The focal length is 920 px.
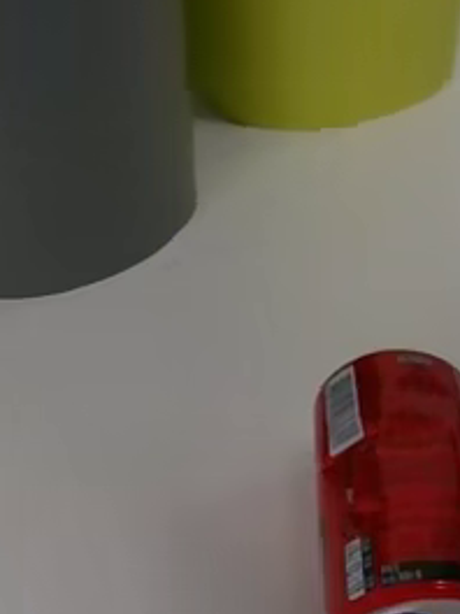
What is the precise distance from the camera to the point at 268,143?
55.4cm

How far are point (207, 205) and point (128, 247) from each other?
2.57 inches

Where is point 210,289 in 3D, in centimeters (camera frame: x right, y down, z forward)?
(-1.0, -0.8, 44.1)

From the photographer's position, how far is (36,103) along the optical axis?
1.289 feet

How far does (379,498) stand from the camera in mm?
256

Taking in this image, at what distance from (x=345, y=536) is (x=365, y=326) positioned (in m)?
0.16

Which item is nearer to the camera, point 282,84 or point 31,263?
point 31,263

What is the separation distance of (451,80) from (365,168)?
0.11 m

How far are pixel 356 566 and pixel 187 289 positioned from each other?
0.728ft

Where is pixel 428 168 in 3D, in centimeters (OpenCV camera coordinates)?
(10.3, -7.2, 50.3)

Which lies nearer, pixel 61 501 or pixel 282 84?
pixel 61 501

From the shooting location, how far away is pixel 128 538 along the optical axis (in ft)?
1.04

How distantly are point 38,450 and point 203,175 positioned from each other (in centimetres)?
22.4

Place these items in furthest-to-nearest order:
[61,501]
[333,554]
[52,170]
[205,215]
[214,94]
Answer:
[214,94] → [205,215] → [52,170] → [61,501] → [333,554]

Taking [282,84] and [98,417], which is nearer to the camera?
[98,417]

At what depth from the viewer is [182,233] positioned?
48.6 cm

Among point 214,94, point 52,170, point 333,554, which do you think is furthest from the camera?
point 214,94

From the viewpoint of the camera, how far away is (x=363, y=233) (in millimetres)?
461

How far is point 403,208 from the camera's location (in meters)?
0.47

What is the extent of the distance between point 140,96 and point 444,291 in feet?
0.53

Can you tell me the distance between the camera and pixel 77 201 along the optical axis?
42.8 cm

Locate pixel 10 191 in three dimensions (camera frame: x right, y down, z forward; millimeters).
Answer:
(-101, -52, 416)

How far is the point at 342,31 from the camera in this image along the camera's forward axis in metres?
0.52
